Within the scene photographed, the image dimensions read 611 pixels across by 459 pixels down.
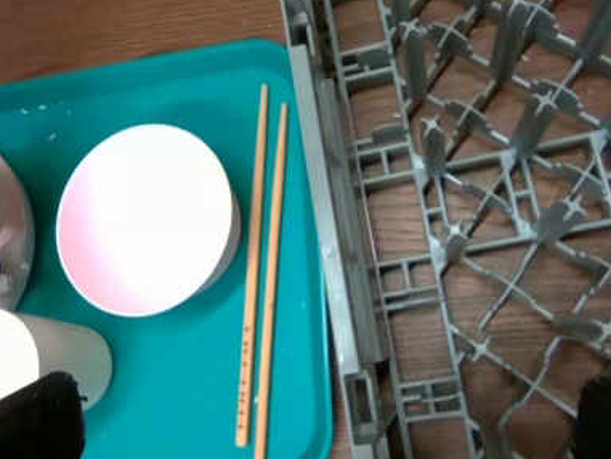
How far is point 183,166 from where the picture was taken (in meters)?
0.350

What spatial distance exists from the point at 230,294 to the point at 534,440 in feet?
0.670

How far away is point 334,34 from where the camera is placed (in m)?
0.352

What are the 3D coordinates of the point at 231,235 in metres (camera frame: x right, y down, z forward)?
(-0.044, 0.003, 0.315)

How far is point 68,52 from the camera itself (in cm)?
42.7

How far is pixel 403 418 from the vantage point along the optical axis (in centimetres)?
29.7

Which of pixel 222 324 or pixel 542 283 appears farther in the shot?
pixel 222 324

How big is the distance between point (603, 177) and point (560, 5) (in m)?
0.120

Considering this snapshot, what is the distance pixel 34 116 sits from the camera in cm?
42.1

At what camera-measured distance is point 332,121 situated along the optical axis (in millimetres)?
282

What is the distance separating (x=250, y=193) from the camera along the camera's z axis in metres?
0.360

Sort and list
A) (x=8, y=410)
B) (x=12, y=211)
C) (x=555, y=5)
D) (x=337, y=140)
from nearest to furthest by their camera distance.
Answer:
(x=8, y=410), (x=337, y=140), (x=555, y=5), (x=12, y=211)

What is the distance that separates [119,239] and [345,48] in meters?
0.204

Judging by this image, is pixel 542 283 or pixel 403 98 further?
pixel 403 98

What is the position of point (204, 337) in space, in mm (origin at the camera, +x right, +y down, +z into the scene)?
(-67, 72, 353)

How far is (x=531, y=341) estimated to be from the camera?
300 mm

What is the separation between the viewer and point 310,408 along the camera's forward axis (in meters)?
0.327

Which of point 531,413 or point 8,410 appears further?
point 531,413

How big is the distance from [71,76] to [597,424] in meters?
0.421

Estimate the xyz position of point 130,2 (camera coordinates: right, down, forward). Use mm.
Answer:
(-142, -184, 420)

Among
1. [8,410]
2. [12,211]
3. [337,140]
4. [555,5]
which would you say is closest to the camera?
[8,410]

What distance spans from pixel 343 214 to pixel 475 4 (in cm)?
17.8

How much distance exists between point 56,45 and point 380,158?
0.292 m
